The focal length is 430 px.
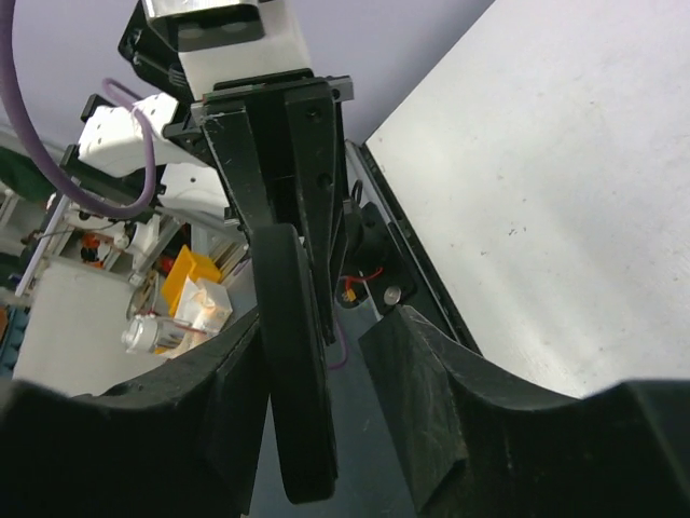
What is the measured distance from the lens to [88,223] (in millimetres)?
984

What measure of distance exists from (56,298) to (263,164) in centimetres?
291.5

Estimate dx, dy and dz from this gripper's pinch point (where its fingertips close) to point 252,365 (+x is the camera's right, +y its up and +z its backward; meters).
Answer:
(-0.020, -0.009, 0.040)

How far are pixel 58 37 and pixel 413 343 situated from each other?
2.375ft

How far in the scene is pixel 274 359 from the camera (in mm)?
109

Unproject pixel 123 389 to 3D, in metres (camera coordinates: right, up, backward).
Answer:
(-0.038, -0.023, -0.073)

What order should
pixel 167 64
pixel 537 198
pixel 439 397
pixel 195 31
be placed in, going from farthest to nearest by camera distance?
pixel 537 198, pixel 167 64, pixel 195 31, pixel 439 397

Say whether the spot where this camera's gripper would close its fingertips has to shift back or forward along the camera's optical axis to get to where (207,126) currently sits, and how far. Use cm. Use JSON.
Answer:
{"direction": "forward", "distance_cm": 4.3}

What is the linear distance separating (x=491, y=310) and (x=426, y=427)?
1.405 feet

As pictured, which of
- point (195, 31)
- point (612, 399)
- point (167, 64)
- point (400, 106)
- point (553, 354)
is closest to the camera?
point (612, 399)

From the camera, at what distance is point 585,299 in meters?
0.423

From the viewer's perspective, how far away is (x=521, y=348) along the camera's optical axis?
453 millimetres

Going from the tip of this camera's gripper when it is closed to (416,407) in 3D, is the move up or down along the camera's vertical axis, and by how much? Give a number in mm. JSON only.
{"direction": "down", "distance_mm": 19}

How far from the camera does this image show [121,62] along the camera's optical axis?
2.081 feet

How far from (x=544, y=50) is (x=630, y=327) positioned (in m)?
0.387

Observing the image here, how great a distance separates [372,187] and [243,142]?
0.549m

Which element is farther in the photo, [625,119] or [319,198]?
[625,119]

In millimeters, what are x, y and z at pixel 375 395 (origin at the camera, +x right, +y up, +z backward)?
(45, -188, -578)

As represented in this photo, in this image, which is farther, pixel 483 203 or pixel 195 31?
pixel 483 203

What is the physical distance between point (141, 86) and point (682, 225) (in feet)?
2.390

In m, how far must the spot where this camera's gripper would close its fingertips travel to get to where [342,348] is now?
0.522

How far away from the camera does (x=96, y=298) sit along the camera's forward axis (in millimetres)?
2738

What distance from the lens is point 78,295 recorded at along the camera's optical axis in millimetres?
2663

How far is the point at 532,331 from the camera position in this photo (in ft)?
1.481

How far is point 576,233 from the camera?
17.81 inches

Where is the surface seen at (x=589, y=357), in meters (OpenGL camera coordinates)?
(0.236, -0.096, -0.403)
